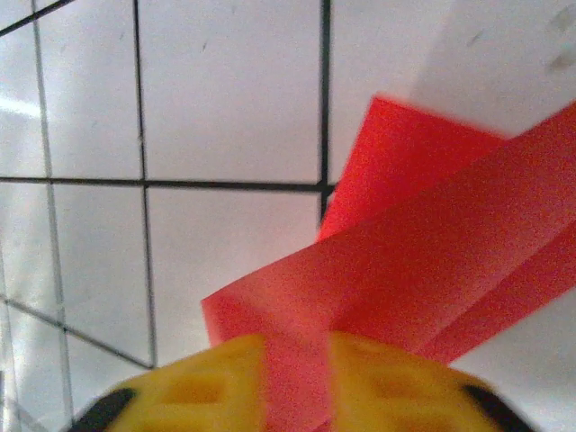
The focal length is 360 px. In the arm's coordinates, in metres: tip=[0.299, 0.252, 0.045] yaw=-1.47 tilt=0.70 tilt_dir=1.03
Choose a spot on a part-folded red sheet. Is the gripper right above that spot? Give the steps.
Part-folded red sheet: pixel (448, 229)
Where the gripper would land: (296, 350)
Error right in the image ≈ 0.033 m
Error up in the image ≈ 0.032 m
Image right, in the arm's axes = (cos(yaw), sin(yaw)) = (cos(-1.47), sin(-1.47)) = (0.101, -0.995)
Image up, in the arm's axes = (-sin(yaw), cos(yaw)) = (0.995, 0.101)
Move = error right × image right + error up × image up = 0.033 × (0.101, -0.995) + 0.032 × (0.995, 0.101) = (0.035, -0.030) m
Target = tip + move = (0.299, 0.252) + (0.035, -0.030) = (0.334, 0.222) m
Length of the move = √(0.035² + (-0.030)²) = 0.046 m
Lined up (within 0.02 m)? 0.046 ≥ 0.02, so no
